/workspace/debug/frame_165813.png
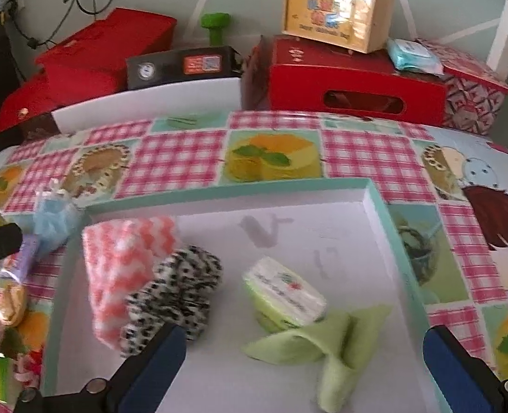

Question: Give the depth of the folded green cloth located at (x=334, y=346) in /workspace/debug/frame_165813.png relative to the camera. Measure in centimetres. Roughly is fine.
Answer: In camera coordinates, the folded green cloth located at (x=334, y=346) in /workspace/debug/frame_165813.png has a depth of 13 centimeters.

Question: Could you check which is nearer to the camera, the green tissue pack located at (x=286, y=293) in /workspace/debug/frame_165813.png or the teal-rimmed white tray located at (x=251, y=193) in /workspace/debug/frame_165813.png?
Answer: Out of the green tissue pack located at (x=286, y=293) in /workspace/debug/frame_165813.png and the teal-rimmed white tray located at (x=251, y=193) in /workspace/debug/frame_165813.png, closest to the camera is the green tissue pack.

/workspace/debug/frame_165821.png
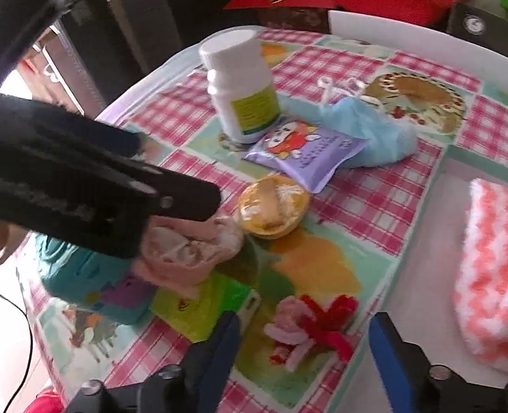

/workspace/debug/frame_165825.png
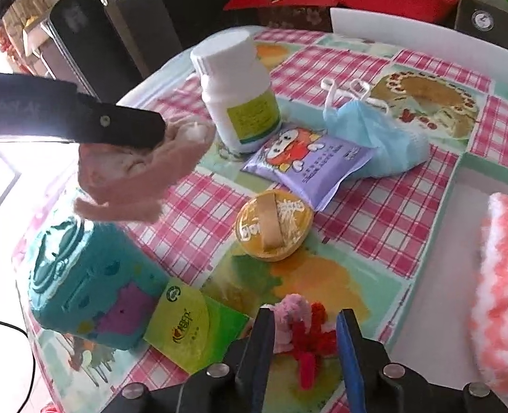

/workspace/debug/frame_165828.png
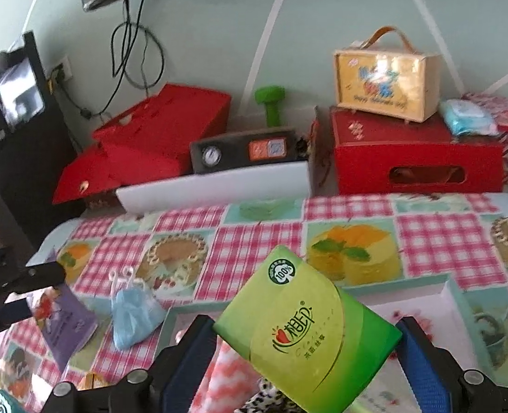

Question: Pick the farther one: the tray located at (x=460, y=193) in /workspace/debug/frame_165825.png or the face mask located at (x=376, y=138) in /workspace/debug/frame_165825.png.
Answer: Ranking the tray located at (x=460, y=193) in /workspace/debug/frame_165825.png and the face mask located at (x=376, y=138) in /workspace/debug/frame_165825.png by depth, the farther comes out as the face mask.

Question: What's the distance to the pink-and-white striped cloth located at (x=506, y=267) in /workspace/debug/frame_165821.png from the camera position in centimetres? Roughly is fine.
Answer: The estimated depth of the pink-and-white striped cloth located at (x=506, y=267) in /workspace/debug/frame_165821.png from the camera is 11 centimeters.

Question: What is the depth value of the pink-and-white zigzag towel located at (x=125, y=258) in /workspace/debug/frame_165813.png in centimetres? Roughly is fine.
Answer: The camera is separated from the pink-and-white zigzag towel located at (x=125, y=258) in /workspace/debug/frame_165813.png by 19 centimeters.

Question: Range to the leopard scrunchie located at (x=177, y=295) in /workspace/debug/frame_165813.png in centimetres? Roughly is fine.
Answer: Relative to the camera, the leopard scrunchie located at (x=177, y=295) in /workspace/debug/frame_165813.png sits at a depth of 18 centimeters.

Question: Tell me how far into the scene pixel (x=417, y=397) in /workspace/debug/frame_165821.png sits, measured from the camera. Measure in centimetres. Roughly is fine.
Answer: Along the camera's viewing axis, pixel (x=417, y=397) in /workspace/debug/frame_165821.png is 5 centimeters out.

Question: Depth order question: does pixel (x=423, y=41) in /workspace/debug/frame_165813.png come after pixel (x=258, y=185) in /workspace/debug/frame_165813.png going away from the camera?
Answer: Yes.

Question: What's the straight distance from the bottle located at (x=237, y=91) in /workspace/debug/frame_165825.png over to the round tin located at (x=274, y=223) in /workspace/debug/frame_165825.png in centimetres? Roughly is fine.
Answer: The Euclidean distance from the bottle located at (x=237, y=91) in /workspace/debug/frame_165825.png to the round tin located at (x=274, y=223) in /workspace/debug/frame_165825.png measures 11 centimeters.

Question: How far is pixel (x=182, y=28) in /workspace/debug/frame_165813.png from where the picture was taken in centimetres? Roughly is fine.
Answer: The image puts pixel (x=182, y=28) in /workspace/debug/frame_165813.png at a depth of 62 centimeters.

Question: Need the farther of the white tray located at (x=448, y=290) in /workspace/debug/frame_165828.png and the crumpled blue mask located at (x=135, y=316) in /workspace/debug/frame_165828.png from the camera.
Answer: Between the white tray located at (x=448, y=290) in /workspace/debug/frame_165828.png and the crumpled blue mask located at (x=135, y=316) in /workspace/debug/frame_165828.png, the one lying at greater depth is the crumpled blue mask.

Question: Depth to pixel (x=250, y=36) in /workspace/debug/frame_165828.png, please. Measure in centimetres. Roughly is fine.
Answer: Measured from the camera, pixel (x=250, y=36) in /workspace/debug/frame_165828.png is 62 centimeters away.

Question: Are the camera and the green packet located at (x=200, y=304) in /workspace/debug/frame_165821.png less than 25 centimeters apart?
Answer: Yes.

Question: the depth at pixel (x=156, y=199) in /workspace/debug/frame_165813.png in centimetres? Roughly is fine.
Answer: The image puts pixel (x=156, y=199) in /workspace/debug/frame_165813.png at a depth of 26 centimeters.

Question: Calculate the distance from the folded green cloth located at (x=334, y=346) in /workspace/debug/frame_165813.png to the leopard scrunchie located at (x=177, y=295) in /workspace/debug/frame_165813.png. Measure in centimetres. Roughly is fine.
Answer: The folded green cloth located at (x=334, y=346) in /workspace/debug/frame_165813.png and the leopard scrunchie located at (x=177, y=295) in /workspace/debug/frame_165813.png sit about 11 centimeters from each other.

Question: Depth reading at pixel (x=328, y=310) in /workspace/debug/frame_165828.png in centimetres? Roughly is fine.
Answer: In camera coordinates, pixel (x=328, y=310) in /workspace/debug/frame_165828.png has a depth of 9 centimeters.

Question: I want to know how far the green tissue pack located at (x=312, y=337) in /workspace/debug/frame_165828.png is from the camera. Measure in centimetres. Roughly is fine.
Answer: The green tissue pack located at (x=312, y=337) in /workspace/debug/frame_165828.png appears at a camera distance of 9 centimeters.

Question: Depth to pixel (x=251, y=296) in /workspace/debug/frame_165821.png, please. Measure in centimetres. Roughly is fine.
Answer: Pixel (x=251, y=296) in /workspace/debug/frame_165821.png lies at roughly 16 centimeters from the camera.

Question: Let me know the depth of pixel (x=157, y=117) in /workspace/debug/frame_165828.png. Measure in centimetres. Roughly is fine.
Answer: The distance from the camera to pixel (x=157, y=117) in /workspace/debug/frame_165828.png is 59 centimeters.

